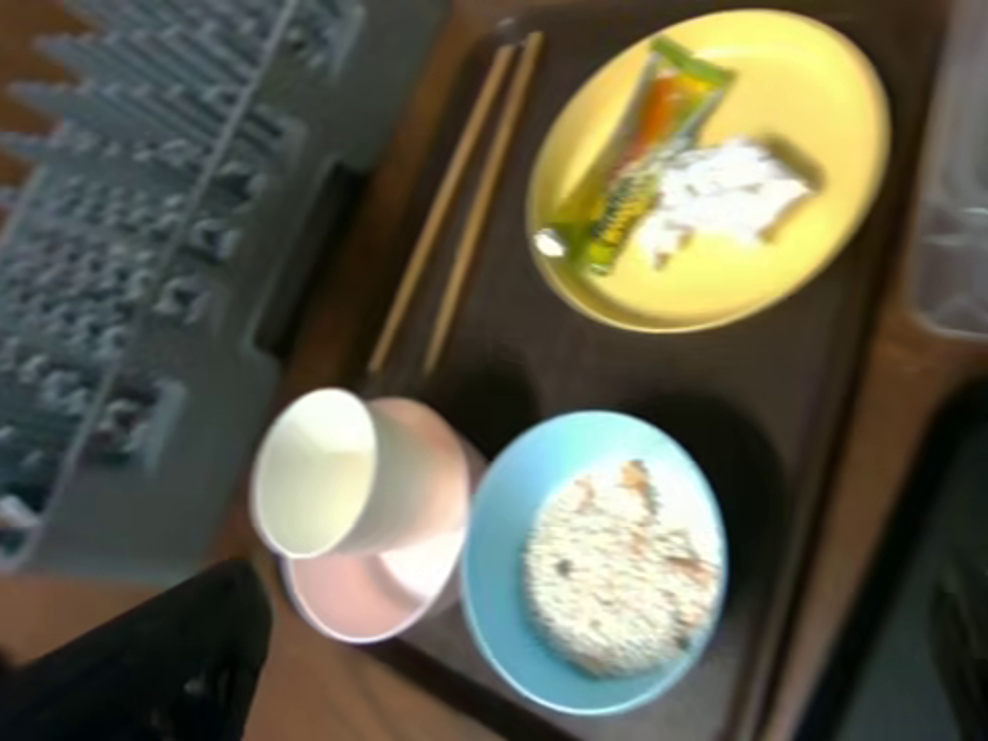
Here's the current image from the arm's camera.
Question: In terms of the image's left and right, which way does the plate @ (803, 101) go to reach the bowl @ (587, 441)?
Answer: left

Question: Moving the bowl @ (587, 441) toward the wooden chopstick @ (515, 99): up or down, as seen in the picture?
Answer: up

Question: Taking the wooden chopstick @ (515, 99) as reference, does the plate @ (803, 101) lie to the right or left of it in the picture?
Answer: right

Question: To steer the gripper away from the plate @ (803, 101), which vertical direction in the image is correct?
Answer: down

